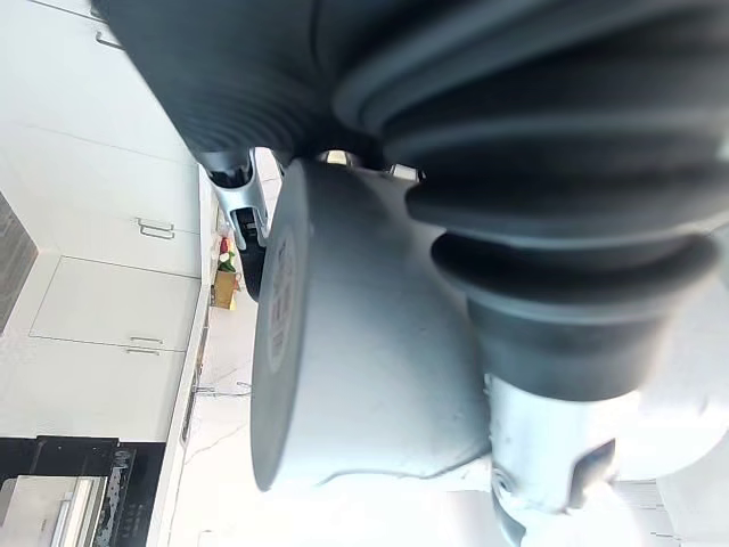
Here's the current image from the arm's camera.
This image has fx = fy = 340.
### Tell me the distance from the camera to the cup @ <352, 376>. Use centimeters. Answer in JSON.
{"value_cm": 6.8}

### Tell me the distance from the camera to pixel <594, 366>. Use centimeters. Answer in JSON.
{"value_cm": 5.7}

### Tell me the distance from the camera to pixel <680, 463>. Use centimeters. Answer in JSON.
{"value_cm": 10.0}

